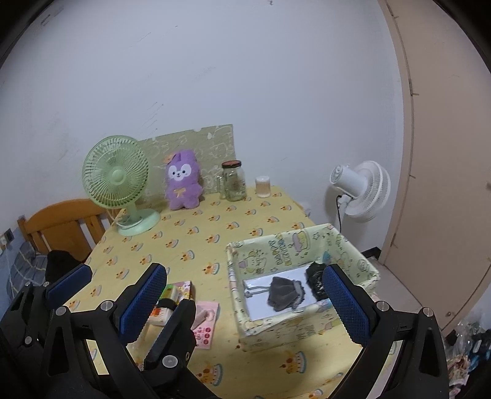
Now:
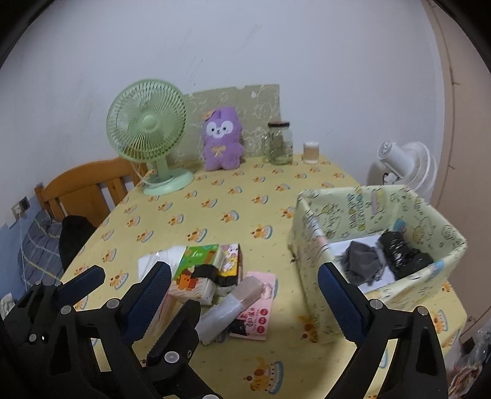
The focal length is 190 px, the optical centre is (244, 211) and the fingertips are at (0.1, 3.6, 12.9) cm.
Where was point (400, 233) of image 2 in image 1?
[325, 264]
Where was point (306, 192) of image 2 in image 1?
[232, 244]
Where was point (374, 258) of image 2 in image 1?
[292, 289]
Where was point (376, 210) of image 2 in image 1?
[300, 248]
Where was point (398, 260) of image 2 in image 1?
[319, 288]
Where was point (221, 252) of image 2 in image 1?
[176, 289]
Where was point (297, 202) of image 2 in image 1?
[226, 251]
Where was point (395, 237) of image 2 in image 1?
[318, 269]
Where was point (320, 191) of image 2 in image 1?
[244, 241]
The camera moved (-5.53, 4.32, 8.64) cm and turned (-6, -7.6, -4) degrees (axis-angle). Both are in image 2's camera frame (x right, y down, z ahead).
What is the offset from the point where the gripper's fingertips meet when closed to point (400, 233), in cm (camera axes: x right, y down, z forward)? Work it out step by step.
Match in image 1: (325, 264)
Lens distortion: too large to triangulate
Depth ≈ 21.5 cm
Right of the camera ≈ 24.0 cm
Down from the camera ≈ 3.3 cm
Offset = (right, down, depth) − fingertips = (24.0, 3.3, 21.5) − (0.1, 3.6, 12.9) = (23.9, -0.3, 8.6) cm
Between the fingers? no
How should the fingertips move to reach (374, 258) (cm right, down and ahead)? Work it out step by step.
Match in image 1: (292, 289)
Lens distortion: too large to triangulate
Depth ≈ 18.7 cm
Right of the camera ≈ 15.9 cm
Down from the camera ≈ 5.7 cm
Offset = (right, down, depth) − fingertips = (15.9, 5.7, 18.7) − (0.1, 3.6, 12.9) = (15.8, 2.1, 5.8) cm
Between the fingers? no
